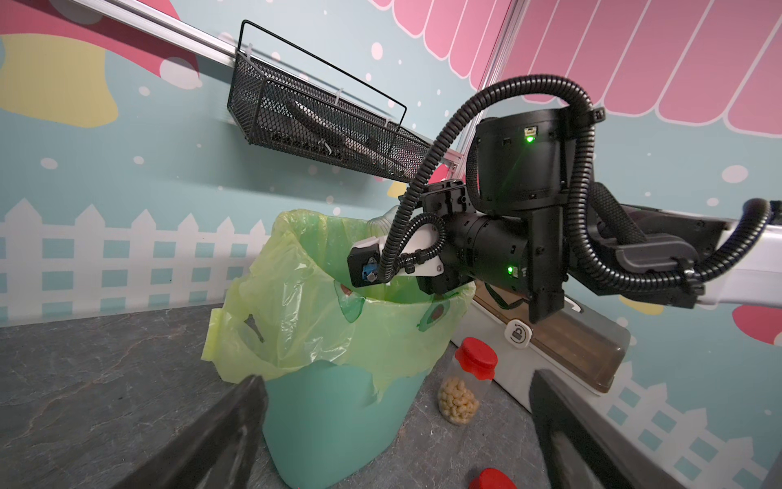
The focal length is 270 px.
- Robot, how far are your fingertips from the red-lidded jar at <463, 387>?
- 43 cm.
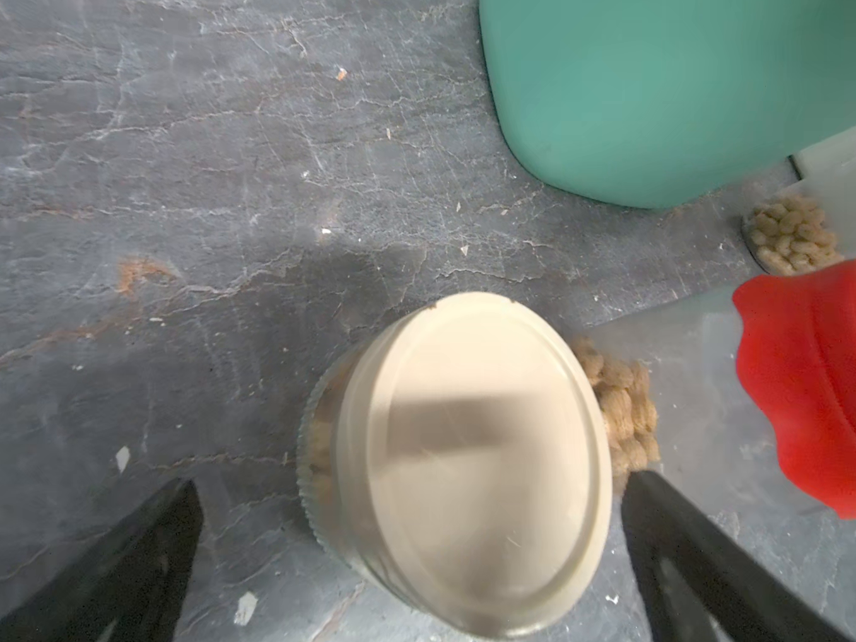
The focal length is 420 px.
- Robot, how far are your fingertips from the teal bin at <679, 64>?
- 20 cm.
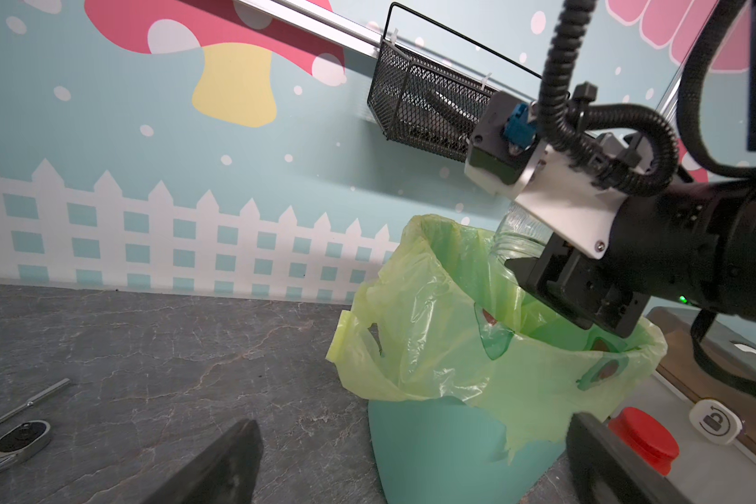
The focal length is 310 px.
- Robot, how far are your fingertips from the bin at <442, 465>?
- 20 cm.
